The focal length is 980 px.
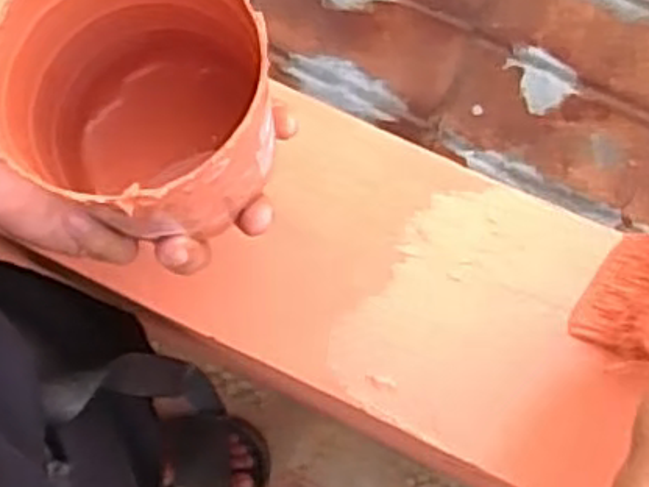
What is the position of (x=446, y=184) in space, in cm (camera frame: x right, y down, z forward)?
(6.2, -3.0, 50.3)

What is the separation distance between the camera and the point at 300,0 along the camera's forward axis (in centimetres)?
170.7

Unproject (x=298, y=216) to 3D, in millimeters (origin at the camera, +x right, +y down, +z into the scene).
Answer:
(-13, -14, 497)

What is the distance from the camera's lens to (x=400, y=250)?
1.629 feet

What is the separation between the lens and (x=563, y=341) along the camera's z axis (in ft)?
1.607

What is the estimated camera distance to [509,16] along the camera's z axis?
1799 millimetres

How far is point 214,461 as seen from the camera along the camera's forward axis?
1405 millimetres

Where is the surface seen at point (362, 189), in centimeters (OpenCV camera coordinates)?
(1.9, -2.8, 50.2)

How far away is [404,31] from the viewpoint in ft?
5.591

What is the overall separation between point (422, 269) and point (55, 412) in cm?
18.9

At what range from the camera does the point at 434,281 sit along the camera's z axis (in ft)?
1.626

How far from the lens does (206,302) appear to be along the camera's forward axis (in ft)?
1.608

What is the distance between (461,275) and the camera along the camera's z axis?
497 mm

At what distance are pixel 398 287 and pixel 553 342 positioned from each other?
79 millimetres
